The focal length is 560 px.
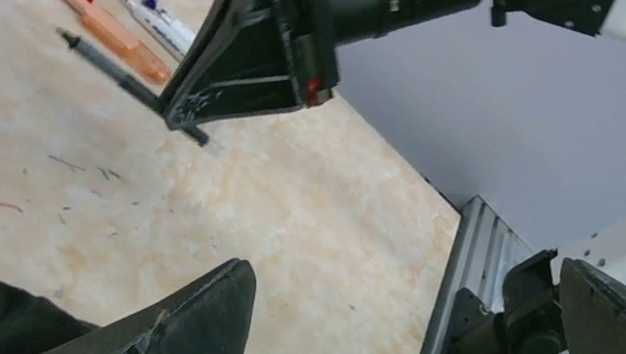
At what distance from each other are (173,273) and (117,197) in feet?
0.230

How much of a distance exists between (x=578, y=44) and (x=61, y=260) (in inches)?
24.00

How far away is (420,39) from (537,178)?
258 millimetres

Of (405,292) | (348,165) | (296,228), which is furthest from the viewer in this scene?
(348,165)

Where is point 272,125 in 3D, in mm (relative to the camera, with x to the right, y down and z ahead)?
(-40, -54, 609)

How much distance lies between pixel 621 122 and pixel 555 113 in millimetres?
86

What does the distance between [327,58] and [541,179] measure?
1.799ft

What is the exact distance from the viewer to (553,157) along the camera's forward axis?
2.430ft

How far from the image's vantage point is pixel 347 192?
61.8 cm

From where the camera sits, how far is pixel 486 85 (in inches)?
28.92

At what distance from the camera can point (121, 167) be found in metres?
0.457

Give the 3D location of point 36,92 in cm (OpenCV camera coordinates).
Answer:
(-20.2, -6.2, 45.2)

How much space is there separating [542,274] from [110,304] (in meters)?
0.350

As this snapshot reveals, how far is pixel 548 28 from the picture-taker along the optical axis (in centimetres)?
67.2

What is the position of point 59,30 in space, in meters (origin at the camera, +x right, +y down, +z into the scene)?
(-0.206, -0.121, 0.505)

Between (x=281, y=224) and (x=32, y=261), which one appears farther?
(x=281, y=224)

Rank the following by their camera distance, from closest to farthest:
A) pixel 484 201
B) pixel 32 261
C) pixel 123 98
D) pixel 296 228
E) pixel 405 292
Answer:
1. pixel 32 261
2. pixel 123 98
3. pixel 296 228
4. pixel 405 292
5. pixel 484 201

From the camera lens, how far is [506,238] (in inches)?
31.14

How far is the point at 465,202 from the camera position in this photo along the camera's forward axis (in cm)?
82.3

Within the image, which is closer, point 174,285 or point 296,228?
point 174,285

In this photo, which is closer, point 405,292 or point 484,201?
point 405,292

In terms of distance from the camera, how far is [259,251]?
0.488m

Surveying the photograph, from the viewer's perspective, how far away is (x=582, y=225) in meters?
0.766
